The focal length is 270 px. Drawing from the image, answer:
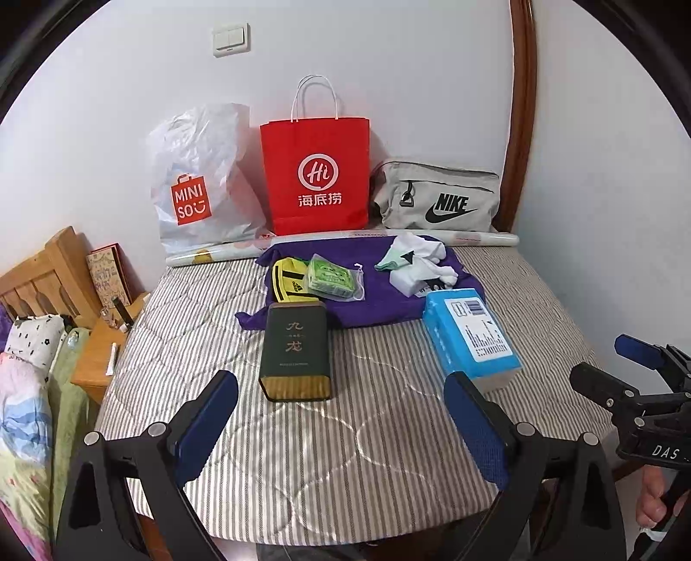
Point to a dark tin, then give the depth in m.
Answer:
(296,350), 0.297 m

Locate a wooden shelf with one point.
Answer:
(97, 359)

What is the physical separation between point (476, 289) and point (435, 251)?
0.334ft

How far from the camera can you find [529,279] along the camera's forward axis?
20.30 inches

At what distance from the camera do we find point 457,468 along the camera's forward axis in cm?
24.1

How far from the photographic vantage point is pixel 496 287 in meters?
0.487

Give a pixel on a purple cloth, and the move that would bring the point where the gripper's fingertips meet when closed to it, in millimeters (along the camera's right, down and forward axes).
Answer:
(380, 302), offset (59, -30, 265)

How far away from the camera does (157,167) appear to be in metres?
0.413

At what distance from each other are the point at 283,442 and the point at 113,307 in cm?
72.2

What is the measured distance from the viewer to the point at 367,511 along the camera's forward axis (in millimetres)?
211

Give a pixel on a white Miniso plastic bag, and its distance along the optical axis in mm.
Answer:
[199, 186], 438 mm

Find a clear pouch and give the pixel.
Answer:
(333, 281)

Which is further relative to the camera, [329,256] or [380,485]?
[329,256]

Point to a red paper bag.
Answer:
(318, 173)

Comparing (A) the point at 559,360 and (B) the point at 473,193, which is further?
(B) the point at 473,193

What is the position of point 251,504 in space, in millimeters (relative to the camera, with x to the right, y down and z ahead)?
(-97, 221, 211)

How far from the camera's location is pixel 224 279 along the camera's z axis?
0.497 metres

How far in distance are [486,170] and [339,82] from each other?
0.429 meters

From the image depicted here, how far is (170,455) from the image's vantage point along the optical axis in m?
0.056

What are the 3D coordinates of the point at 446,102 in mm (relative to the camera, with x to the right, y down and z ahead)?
(282, -530, 525)

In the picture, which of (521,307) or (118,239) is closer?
(521,307)

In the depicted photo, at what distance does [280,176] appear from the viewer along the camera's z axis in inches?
20.26

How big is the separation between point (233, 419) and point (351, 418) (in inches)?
5.80
